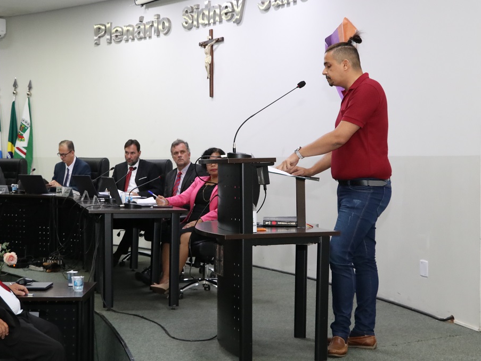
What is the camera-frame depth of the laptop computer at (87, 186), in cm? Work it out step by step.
Edges: (78, 175), (92, 198)
Actual size across the line of sight ≈ 22.0 cm
Size in the image = √((92 - 78)² + (198 - 175)²) = 27 px
Focal length ≈ 550 px
Distance from the camera = focal length · actual size / size in the image = 550 · 22.0 / 27 = 448.1 cm
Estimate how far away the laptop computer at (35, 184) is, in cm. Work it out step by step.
Edges: (19, 184), (46, 184)
Actual size across the line of sight ≈ 26.4 cm
Size in the image = 46 - 19 = 27 px
Distance from the camera = focal length · actual size / size in the image = 550 · 26.4 / 27 = 537.8 cm
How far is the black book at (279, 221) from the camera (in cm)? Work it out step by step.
Edges: (262, 221), (296, 221)
Actual size across the line of sight ≈ 17.0 cm
Size in the image = 296 - 262 = 34 px
Distance from the camera = focal length · actual size / size in the image = 550 · 17.0 / 34 = 275.0 cm
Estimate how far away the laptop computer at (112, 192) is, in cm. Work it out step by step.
Edges: (106, 177), (117, 204)
Actual size across the line of sight ≈ 21.6 cm
Size in the image = √((117 - 106)² + (204 - 177)²) = 29 px
Distance from the camera = focal length · actual size / size in the image = 550 · 21.6 / 29 = 409.7 cm
